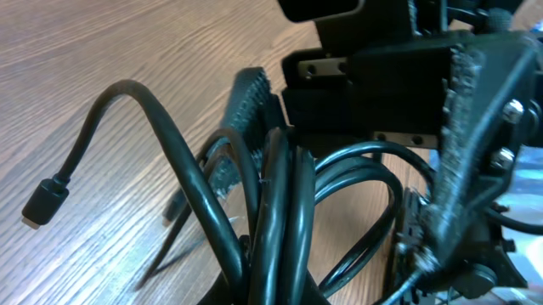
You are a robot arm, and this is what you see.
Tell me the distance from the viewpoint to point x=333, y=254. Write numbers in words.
Fifteen inches.

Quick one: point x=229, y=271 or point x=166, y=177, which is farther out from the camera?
Point x=166, y=177.

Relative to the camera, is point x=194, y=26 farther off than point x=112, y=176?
Yes.

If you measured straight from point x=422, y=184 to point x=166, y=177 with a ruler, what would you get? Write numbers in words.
Nineteen inches.

